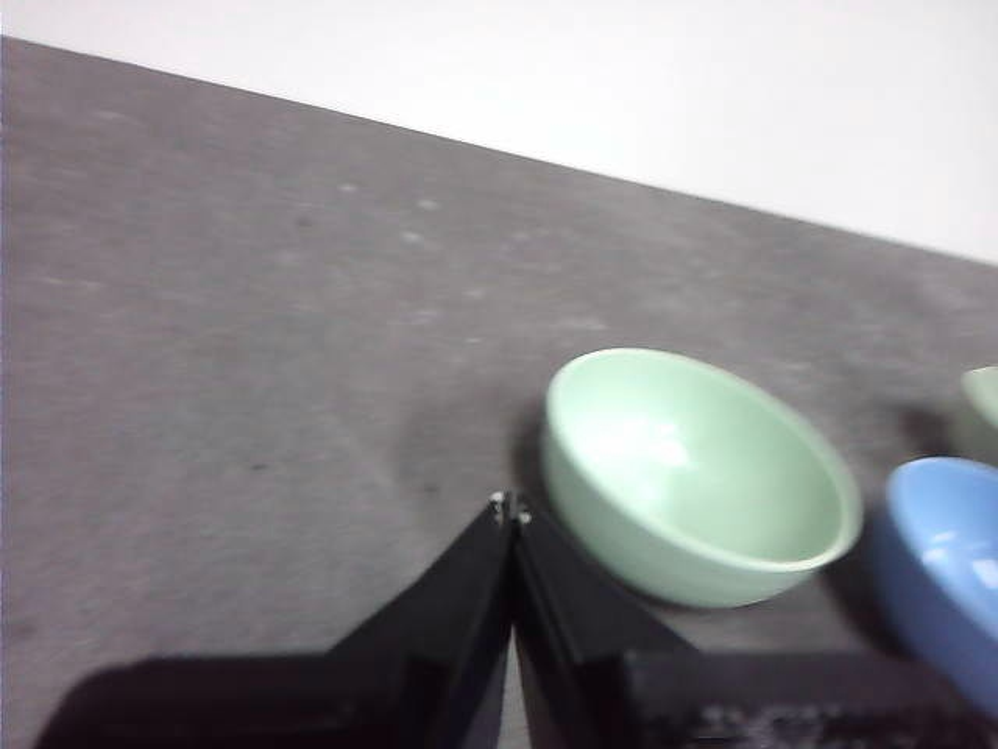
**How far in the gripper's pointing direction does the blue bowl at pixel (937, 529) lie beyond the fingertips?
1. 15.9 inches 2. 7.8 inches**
2

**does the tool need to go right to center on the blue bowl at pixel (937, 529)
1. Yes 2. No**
1

